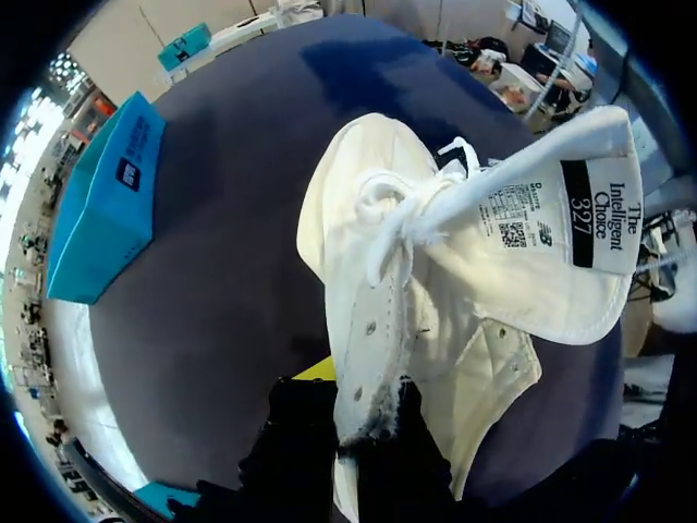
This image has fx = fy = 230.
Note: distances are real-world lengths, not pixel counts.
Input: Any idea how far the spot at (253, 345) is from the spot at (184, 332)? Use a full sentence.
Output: The actual distance between the spot at (253, 345) and the spot at (184, 332) is close to 10.6 cm.
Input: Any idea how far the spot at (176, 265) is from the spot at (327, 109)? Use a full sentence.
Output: The actual distance between the spot at (176, 265) and the spot at (327, 109) is close to 30.6 cm.
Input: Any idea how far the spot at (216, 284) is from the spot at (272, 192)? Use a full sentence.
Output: The actual distance between the spot at (216, 284) and the spot at (272, 192) is close to 12.8 cm.
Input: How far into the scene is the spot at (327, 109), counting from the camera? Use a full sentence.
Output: The distance from the camera to the spot at (327, 109) is 28.1 cm.
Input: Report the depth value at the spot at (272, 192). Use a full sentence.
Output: The camera sees the spot at (272, 192) at a depth of 25.5 cm.
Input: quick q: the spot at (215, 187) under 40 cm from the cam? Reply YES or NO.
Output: YES
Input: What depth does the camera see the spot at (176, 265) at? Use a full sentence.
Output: Looking through the camera, the spot at (176, 265) is about 25.0 cm away.
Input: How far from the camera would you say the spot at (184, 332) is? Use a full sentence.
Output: In this image, the depth of the spot at (184, 332) is roughly 22.9 cm.
